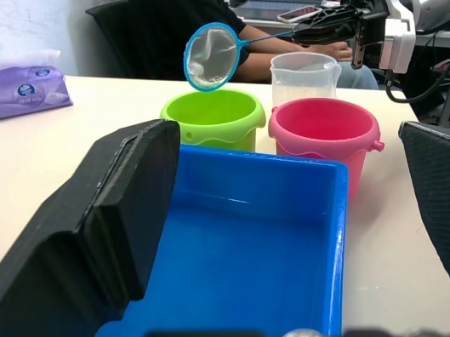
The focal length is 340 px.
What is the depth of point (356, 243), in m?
0.321
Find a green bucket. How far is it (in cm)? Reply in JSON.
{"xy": [214, 115], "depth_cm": 42.3}
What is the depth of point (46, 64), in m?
0.604
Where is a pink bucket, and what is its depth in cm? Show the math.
Pixel: (316, 128)
Edges: (279, 106), (364, 157)
Size in pixels = sqrt((364 - 279)^2 + (157 - 106)^2) = 99 px
Physical size: about 10.7 cm
Distance from the camera = focal length * physical size / size in pixels = 340 * 10.7 / 99 = 36.7 cm
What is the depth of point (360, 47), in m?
0.375
